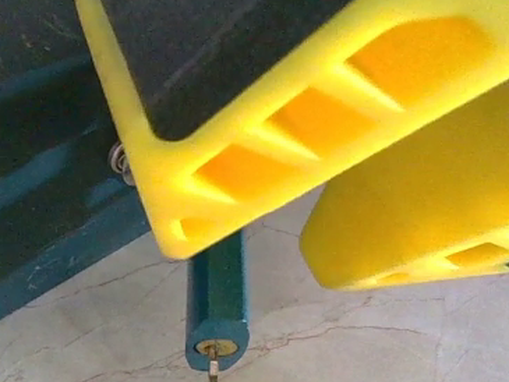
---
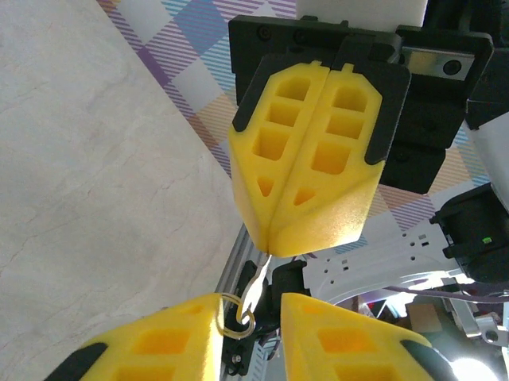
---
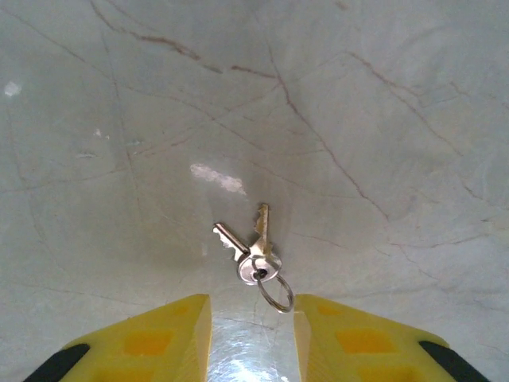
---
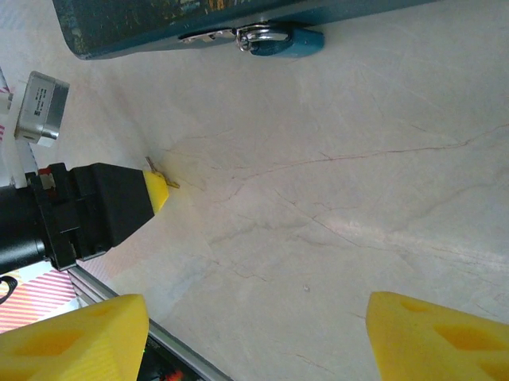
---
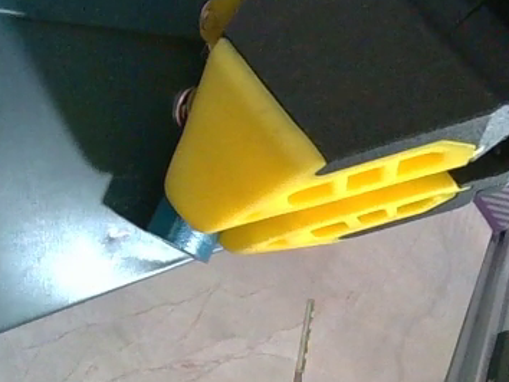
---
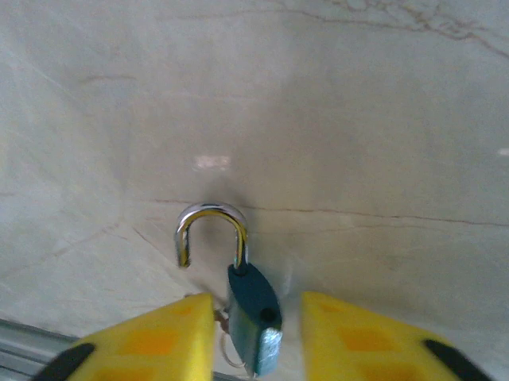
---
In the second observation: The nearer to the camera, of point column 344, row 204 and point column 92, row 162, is point column 344, row 204.
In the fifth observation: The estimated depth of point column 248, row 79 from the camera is 4.5 in.
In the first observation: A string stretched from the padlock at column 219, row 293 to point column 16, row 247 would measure 1.7 in.
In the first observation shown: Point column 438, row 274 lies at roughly 4.1 in from the camera.
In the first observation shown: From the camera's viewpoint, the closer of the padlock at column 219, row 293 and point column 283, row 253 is the padlock at column 219, row 293.
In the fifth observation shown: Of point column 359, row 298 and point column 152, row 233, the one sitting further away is point column 359, row 298.
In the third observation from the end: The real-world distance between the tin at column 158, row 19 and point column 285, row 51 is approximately 2.2 in.
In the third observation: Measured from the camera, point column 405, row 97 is 2.9 in away.
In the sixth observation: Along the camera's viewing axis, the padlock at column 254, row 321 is 3.3 in out.
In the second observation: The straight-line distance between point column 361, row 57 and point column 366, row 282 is 14.5 in.
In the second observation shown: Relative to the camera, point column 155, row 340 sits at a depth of 2.8 in.
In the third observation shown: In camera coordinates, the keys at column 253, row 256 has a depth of 3.8 in.
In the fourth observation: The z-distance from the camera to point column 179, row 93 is 8.8 in.
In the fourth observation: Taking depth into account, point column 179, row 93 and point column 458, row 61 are 6.7 in apart.
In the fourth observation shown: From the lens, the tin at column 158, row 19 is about 4.0 in away.
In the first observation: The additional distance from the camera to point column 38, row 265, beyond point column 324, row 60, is 2.9 in.
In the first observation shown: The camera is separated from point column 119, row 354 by 5.2 in.
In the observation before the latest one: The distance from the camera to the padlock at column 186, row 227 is 5.3 in.
